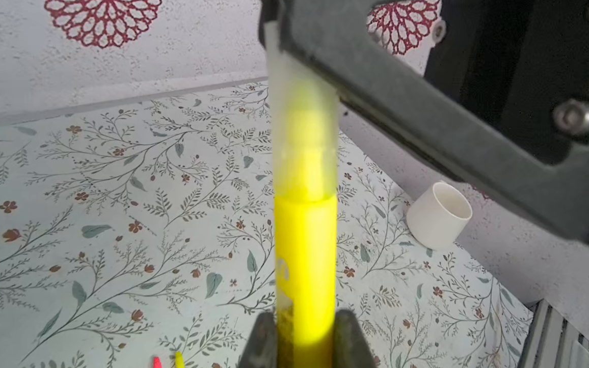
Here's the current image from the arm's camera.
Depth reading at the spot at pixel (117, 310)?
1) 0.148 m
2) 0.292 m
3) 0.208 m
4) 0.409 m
4
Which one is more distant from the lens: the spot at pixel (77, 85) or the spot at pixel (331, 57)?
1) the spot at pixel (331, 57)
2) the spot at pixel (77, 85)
2
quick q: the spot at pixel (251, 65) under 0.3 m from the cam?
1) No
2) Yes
1
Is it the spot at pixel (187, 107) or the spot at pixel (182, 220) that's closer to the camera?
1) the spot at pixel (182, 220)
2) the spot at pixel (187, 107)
1
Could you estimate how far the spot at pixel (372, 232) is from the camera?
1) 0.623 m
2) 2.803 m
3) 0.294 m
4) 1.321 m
1
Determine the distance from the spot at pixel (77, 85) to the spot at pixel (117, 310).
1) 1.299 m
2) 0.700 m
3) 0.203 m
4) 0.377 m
4
